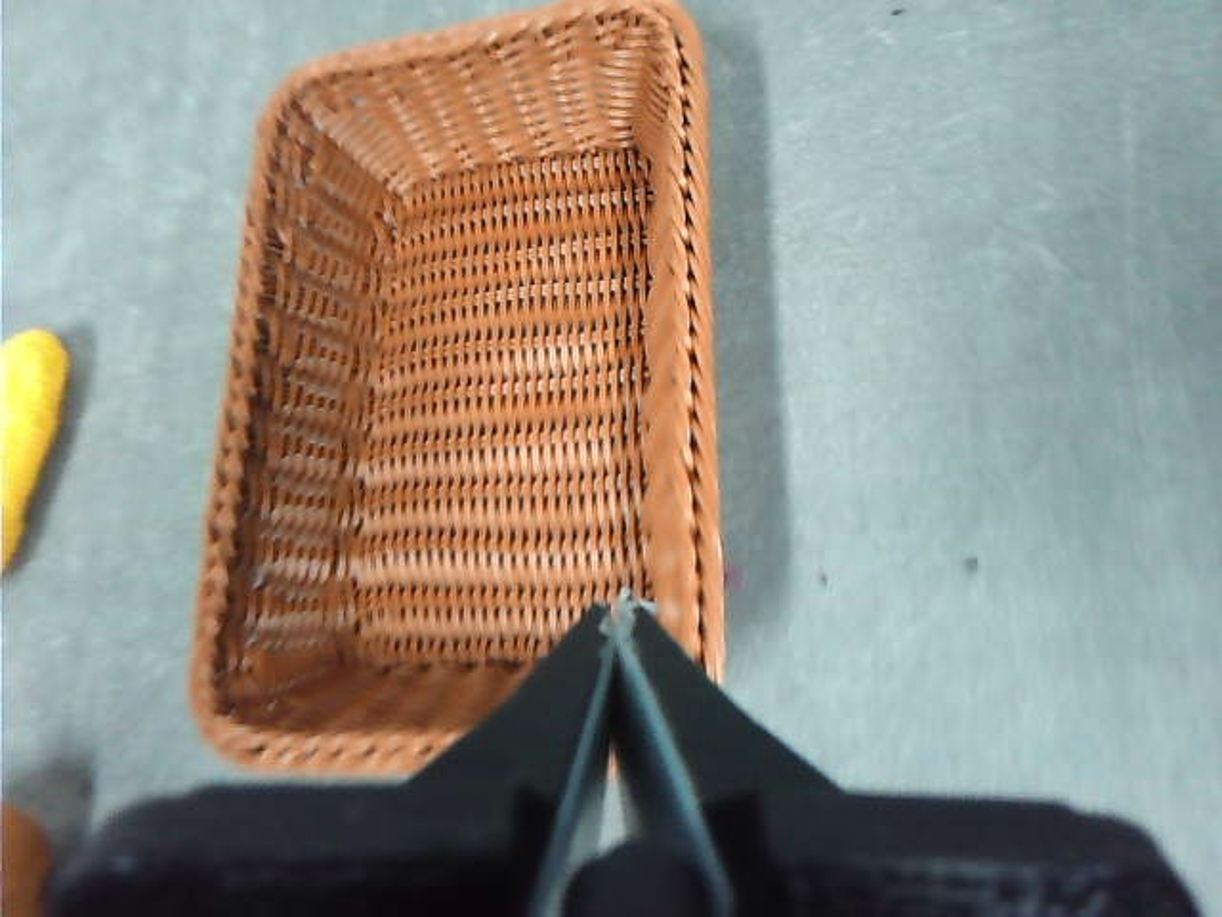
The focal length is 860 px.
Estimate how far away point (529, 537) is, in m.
0.35
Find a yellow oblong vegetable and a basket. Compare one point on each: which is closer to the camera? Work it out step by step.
Yellow oblong vegetable: pixel (31, 354), depth ≈ 41.8 cm
Basket: pixel (468, 444), depth ≈ 36.2 cm
Comparison: 36.2 < 41.8
Closer to the camera: basket
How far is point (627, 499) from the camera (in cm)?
34.2
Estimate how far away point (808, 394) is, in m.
0.35
